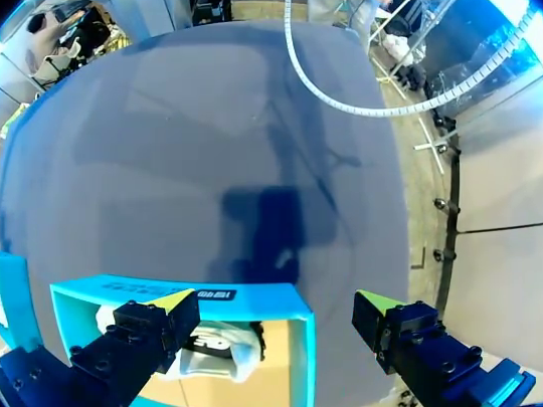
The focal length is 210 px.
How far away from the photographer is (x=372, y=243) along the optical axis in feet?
1.110

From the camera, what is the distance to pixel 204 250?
1.059 ft

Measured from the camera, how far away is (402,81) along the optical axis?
1317mm

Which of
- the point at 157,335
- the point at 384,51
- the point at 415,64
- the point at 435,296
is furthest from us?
the point at 384,51

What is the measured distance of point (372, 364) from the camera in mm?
296

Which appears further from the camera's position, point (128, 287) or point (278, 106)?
point (278, 106)

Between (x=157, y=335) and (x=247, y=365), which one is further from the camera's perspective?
(x=247, y=365)

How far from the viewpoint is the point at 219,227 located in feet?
1.084

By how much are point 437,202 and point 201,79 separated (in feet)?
5.072

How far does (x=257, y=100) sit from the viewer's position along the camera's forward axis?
1.228ft

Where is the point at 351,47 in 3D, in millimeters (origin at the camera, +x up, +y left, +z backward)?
(418, -207, -424)

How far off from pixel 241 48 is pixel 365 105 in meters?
0.311

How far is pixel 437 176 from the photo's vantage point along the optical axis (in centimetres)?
122.9

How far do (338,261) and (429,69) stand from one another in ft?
6.655

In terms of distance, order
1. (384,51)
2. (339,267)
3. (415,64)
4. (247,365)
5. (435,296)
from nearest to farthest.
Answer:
(247,365)
(339,267)
(435,296)
(415,64)
(384,51)

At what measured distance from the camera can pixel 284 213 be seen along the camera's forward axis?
1.114 feet

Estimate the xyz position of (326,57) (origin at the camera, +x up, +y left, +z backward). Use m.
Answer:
(0.349, -0.127, -0.408)

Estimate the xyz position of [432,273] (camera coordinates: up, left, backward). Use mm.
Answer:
(-475, -1117, -1100)

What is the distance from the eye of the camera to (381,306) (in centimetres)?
7.8

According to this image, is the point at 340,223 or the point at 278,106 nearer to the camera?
the point at 340,223

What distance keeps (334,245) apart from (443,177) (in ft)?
5.061

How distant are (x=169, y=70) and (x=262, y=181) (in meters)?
0.357

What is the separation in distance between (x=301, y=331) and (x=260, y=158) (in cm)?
26.9
